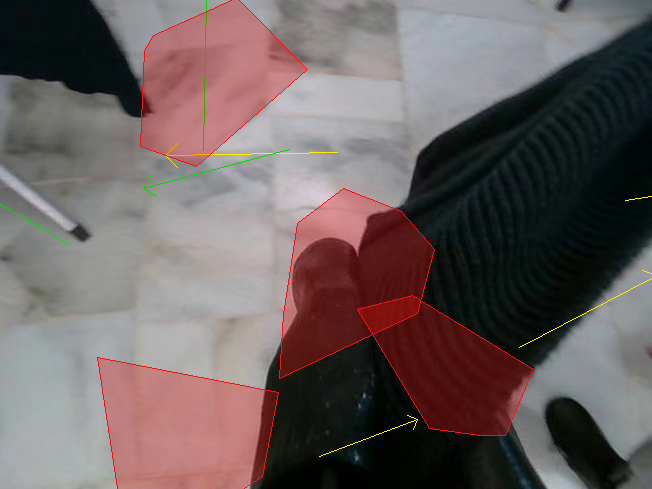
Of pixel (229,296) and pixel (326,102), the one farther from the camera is pixel (326,102).
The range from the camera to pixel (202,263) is 82 cm.
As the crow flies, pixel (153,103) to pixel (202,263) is 42 cm.
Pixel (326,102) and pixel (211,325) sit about 54 cm from each other.
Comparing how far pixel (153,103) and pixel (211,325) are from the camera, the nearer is pixel (211,325).
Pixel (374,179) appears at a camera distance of 85 cm.
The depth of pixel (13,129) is 96 cm.
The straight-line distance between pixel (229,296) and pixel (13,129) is 68 cm.
